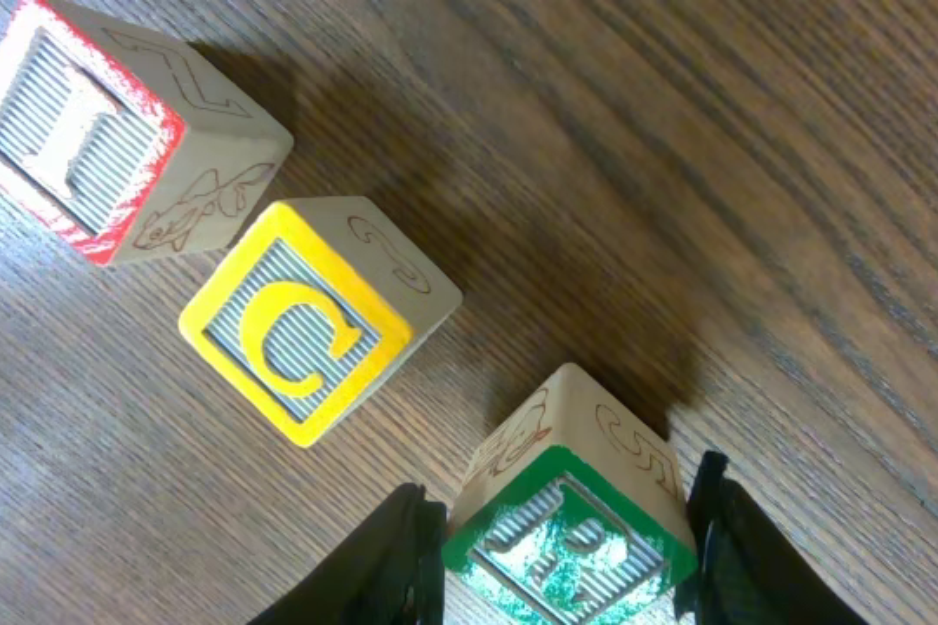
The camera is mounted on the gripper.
end effector centering move for the cube located at column 134, row 150 (inches; positive means left and down):
(2.4, -2.3)
